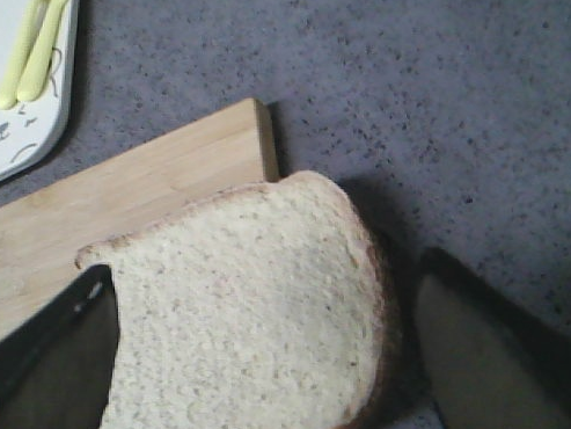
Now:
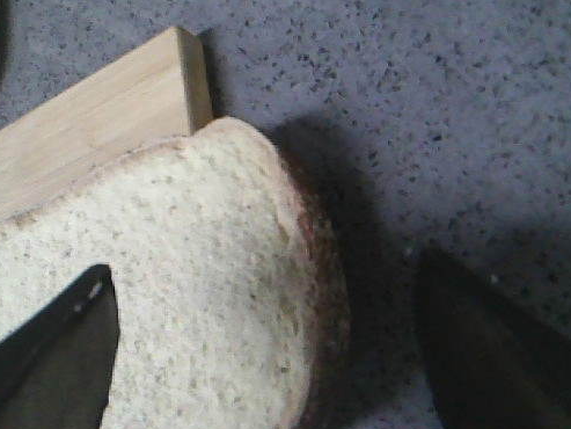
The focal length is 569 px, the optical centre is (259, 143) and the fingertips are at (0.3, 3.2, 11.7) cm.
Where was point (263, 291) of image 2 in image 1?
[337, 304]
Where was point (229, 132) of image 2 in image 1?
[309, 182]
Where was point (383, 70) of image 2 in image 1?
[425, 146]
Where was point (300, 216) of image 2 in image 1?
[368, 248]
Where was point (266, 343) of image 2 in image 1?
[340, 344]
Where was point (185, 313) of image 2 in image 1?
[269, 320]
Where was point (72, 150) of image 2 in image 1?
[155, 190]
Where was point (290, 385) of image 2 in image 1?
[359, 375]
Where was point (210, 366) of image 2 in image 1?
[291, 361]
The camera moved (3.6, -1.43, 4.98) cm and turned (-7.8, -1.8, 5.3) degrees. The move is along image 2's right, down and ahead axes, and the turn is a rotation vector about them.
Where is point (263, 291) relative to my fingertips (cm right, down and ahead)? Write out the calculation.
Match in image 1: (337, 304)
Lens distortion: small
Corrected for the turn = (337, 304) rotated by (7.8, 1.8, -5.3) degrees = (364, 215)
Parallax in x = 364 - 263 = 101 px
Pixels from centre = 364 - 259 = 105 px
Depth = (focal length × move right - pixels from centre × move ahead) / parallax = (569 × 3.6 - 105 × 4.98) / 101 = (2048.4 - 522.9) / 101 = 1525.5 / 101 = 15.1 cm
Right of the camera = (x - centre x) × depth / focal length = (263 - 259) × 15.1 / 569 = 0.1 cm
Down from the camera = (y - centre y) × depth / focal length = (291 - 143) × 15.1 / 569 = 3.9 cm
From the fingertips = (right, down, depth) - fingertips = (0.1, 3.9, 15.1) - (0.3, 3.2, 11.7) = (-0.2, 0.7, 3.4) cm
If I closed now, would that point be between the fingertips? no
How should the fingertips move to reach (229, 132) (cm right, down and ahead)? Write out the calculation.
Match in image 1: (309, 182)
Lens distortion: small
Corrected for the turn = (309, 182) rotated by (7.8, 1.8, -5.3) degrees = (327, 99)
Parallax in x = 327 - 229 = 98 px
Pixels from centre = 327 - 259 = 68 px
Depth = (focal length × move right - pixels from centre × move ahead) / parallax = (569 × 3.6 - 68 × 4.98) / 98 = (2048.4 - 338.64) / 98 = 1709.76 / 98 = 17.4 cm
Right of the camera = (x - centre x) × depth / focal length = (229 - 259) × 17.4 / 569 = -0.9 cm
Down from the camera = (y - centre y) × depth / focal length = (132 - 143) × 17.4 / 569 = -0.3 cm
From the fingertips = (right, down, depth) - fingertips = (-0.9, -0.3, 17.4) - (0.3, 3.2, 11.7) = (-1.2, -3.5, 5.7) cm
If I closed now, would that point be between the fingertips? no
